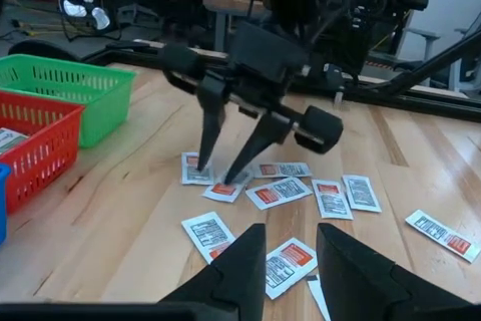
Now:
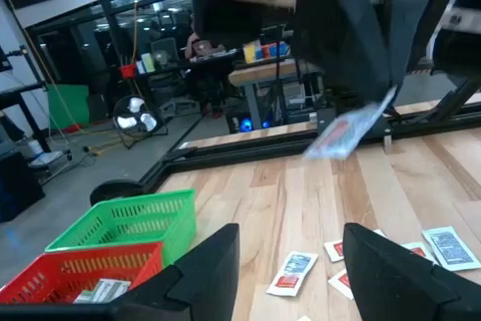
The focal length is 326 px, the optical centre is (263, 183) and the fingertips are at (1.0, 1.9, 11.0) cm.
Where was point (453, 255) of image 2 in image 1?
[361, 198]
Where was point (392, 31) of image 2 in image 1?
out of view
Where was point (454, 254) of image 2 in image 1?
[362, 197]
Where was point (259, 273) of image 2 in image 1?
[179, 169]
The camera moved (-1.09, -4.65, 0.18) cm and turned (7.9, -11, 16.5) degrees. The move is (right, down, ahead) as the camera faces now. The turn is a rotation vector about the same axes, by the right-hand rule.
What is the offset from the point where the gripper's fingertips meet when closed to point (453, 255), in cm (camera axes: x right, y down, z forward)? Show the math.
In image 1: (361, 198)
Lens distortion: small
With the camera's turn undone = (361, 198) rotated by (-7.9, 11, -16.5) degrees = (442, 205)
Shift in y = 205 - 255 = -50 px
Pixels from centre = 205 - 183 = 22 px
Depth = (focal length * move down - pixels from centre * move ahead) / shift = (326 * (-4.65) - 22 * 0.18) / (-50) = (-1515.9 - 3.96) / (-50) = -1519.86 / (-50) = 30.4 cm
Right of the camera ≈ 17.9 cm
Down from the camera ≈ 6.8 cm
From the fingertips = (right, down, depth) - fingertips = (17.9, 6.8, 30.4) - (1.0, 1.9, 11.0) = (16.9, 4.9, 19.4) cm
Between the fingers? no
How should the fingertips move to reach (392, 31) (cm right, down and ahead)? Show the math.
In image 1: out of view, so can't triangulate
Depth by eye ≈ 13.2 cm
Right of the camera = (x - centre x) * depth / focal length = (392 - 263) * 13.2 / 326 = 5.2 cm
Down from the camera = (y - centre y) * depth / focal length = (31 - 183) * 13.2 / 326 = -6.2 cm
From the fingertips = (right, down, depth) - fingertips = (5.2, -6.2, 13.2) - (1.0, 1.9, 11.0) = (4.2, -8.1, 2.2) cm
Between the fingers? no
